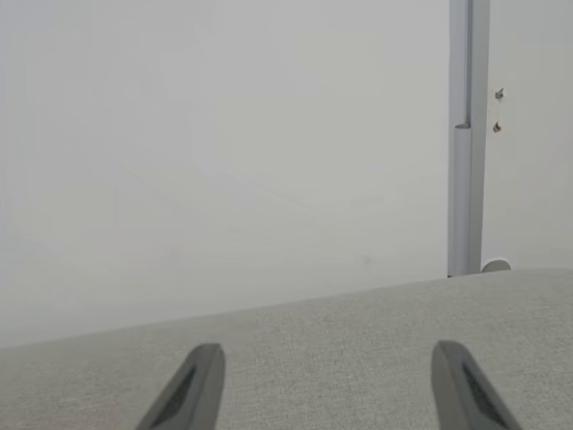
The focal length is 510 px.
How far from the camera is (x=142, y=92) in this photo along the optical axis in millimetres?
535

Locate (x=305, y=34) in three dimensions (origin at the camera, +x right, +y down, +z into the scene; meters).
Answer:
(0.019, -0.179, 0.534)

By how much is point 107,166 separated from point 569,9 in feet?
1.795

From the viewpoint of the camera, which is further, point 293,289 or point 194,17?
point 293,289

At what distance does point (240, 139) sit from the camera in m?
0.563

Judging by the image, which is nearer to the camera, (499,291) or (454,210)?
(499,291)

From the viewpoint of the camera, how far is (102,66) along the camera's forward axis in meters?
0.523

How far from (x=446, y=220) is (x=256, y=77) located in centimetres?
28.0

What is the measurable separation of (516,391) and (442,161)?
0.338 m

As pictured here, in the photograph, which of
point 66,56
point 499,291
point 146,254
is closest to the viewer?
point 499,291

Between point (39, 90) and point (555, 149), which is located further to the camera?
point (555, 149)

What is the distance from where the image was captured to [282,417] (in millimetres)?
309

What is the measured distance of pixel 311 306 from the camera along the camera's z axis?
0.441 metres

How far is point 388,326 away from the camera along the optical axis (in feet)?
1.296

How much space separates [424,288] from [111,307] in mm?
370

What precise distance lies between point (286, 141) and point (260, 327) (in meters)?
0.231

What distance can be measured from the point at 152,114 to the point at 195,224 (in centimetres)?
12.6

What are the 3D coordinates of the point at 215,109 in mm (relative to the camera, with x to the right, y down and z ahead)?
(-73, -108, 549)

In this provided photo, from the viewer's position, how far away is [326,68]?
54.8 centimetres

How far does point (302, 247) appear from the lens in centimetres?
61.3

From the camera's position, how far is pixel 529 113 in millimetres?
632

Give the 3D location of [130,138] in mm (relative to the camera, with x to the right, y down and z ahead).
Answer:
(-160, -78, 549)

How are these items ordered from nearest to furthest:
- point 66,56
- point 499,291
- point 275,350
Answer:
point 275,350, point 499,291, point 66,56
